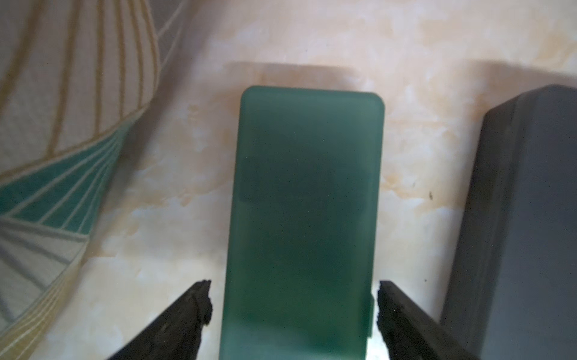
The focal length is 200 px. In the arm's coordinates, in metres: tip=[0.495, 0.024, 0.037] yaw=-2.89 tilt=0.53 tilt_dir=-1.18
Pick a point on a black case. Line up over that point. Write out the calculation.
Black case: at (509, 311)
Going straight down, the gripper lands at: (291, 292)
Error right in the image: about 0.095 m
Error up in the image: about -0.006 m
Image right, in the arm's axes = (cos(yaw), sin(yaw)) = (cos(-2.89), sin(-2.89)) = (-0.969, -0.249)
Image up, in the arm's axes = (-sin(yaw), cos(yaw)) = (0.249, -0.969)
Move = error right * image right + error up * image up = 0.095 * (-0.969, -0.249) + (-0.006) * (0.249, -0.969) = (-0.094, -0.018) m
New position = tip + move = (0.495, 0.024) + (-0.094, -0.018) = (0.401, 0.006) m
Distance to move = sqrt((-0.094)^2 + (-0.018)^2) = 0.096 m
Already lined up (within 0.02 m)? 0.096 >= 0.02, so no
